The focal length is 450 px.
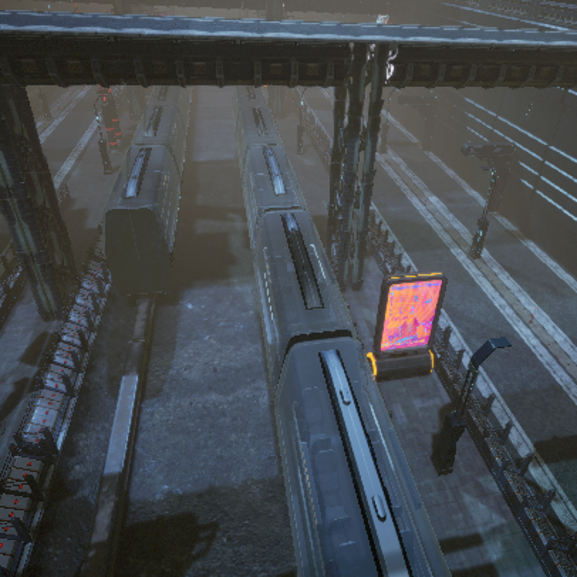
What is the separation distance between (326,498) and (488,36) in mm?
17727

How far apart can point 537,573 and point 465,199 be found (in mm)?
24735

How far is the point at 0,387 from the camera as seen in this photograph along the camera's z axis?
18.8 m

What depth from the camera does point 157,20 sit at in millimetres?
16612

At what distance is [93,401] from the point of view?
18.9 meters

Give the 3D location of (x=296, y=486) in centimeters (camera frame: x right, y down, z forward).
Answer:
(32, 563, 1375)

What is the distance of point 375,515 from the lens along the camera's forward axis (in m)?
9.19

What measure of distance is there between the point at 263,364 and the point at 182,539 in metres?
7.50

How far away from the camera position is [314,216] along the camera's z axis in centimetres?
2975

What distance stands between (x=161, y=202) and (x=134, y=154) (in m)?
3.43

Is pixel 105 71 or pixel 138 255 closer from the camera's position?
pixel 105 71

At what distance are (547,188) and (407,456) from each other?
1867 centimetres

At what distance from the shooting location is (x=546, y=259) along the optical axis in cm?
2571

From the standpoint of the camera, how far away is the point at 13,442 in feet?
55.5

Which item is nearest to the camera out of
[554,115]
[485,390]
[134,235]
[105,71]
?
[105,71]

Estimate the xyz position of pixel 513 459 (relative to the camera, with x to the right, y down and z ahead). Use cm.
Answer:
(729, 542, 1447)

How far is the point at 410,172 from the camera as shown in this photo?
35891mm

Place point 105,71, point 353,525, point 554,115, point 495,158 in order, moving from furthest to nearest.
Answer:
point 495,158 > point 554,115 > point 105,71 > point 353,525

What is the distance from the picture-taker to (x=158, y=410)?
19167mm

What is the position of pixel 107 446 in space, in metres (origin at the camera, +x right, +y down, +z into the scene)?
(-6.16, 5.37, 17.09)

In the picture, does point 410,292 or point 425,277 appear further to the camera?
point 410,292

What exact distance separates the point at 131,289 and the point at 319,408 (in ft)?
43.9
